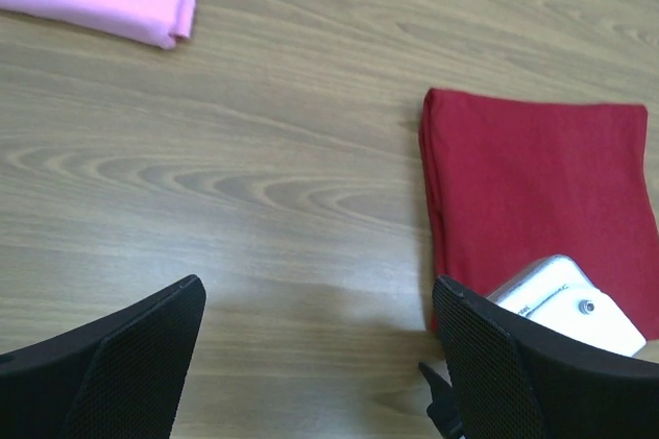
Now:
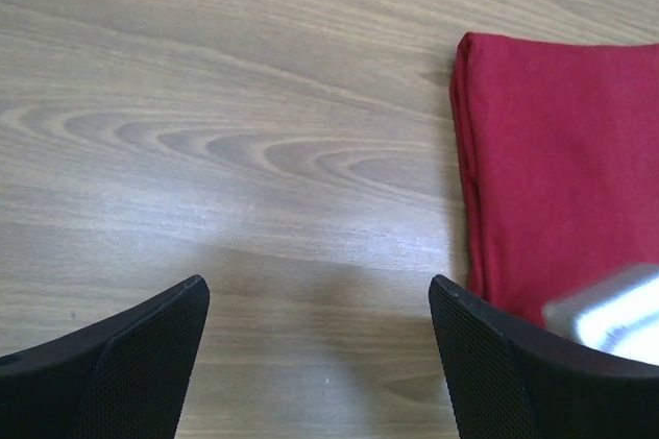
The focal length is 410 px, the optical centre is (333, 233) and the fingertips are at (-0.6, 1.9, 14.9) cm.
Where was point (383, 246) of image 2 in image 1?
[369, 270]
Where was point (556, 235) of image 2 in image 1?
[513, 259]
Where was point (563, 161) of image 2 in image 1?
[518, 197]
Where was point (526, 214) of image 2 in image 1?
[485, 241]
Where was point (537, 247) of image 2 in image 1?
[496, 270]
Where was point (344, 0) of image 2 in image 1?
[331, 64]
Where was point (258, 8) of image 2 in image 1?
[259, 72]
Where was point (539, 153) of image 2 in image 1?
[497, 190]
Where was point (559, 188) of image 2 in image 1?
[515, 220]
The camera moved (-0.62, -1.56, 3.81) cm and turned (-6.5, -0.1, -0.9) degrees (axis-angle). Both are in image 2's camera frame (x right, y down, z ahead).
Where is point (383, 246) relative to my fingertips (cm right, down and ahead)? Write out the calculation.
Same point in image 1: (369, 270)
Lens distortion: small
With the camera's turn undone = (369, 270) rotated by (6.5, 0.1, 0.9) degrees = (369, 224)
Shift in y = 224 - 246 = -22 px
Pixels from centre = 224 - 233 = -9 px
Depth = (focal length * move down - pixels from centre * move ahead) / shift = (410 * (-1.56) - (-9) * 3.81) / (-22) = (-639.6 - (-34.29)) / (-22) = -605.31 / (-22) = 27.5 cm
Right of the camera = (x - centre x) * depth / focal length = (383 - 333) * 27.5 / 410 = 3.4 cm
Down from the camera = (y - centre y) * depth / focal length = (246 - 233) * 27.5 / 410 = 0.9 cm
Offset = (right, down, depth) - fingertips = (3.4, 0.9, 27.5) - (-0.6, 1.9, 14.9) = (4.0, -1.0, 12.6) cm
Is that point where the fingertips would close? no
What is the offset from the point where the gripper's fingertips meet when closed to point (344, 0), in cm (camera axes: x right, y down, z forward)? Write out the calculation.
Same point in image 1: (331, 64)
Lens distortion: small
With the camera's turn undone = (331, 64) rotated by (6.5, 0.1, 0.9) degrees = (335, 7)
Shift in x = 335 - 344 = -9 px, too small to triangulate
Depth by eye ~ 27.8 cm
Right of the camera ~ 0.8 cm
Down from the camera ~ -16.0 cm
Offset = (right, down, depth) - fingertips = (0.8, -16.0, 27.8) - (-0.6, 1.9, 14.9) = (1.4, -17.9, 12.9) cm
Is that point where the fingertips would close? no
